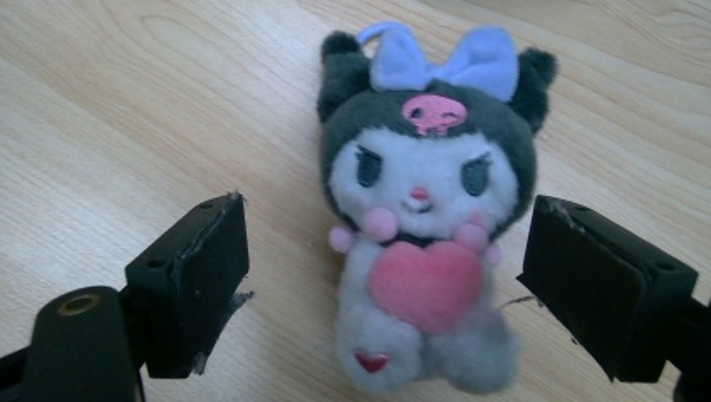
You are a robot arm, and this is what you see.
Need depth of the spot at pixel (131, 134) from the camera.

It's about 0.146 m away.

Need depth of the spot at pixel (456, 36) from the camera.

It's about 0.169 m away.

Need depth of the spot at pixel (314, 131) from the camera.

It's about 0.154 m away.

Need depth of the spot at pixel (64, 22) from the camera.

It's about 0.152 m away.

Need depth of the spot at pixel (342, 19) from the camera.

It's about 0.165 m away.

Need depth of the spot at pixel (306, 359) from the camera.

It's about 0.138 m away.

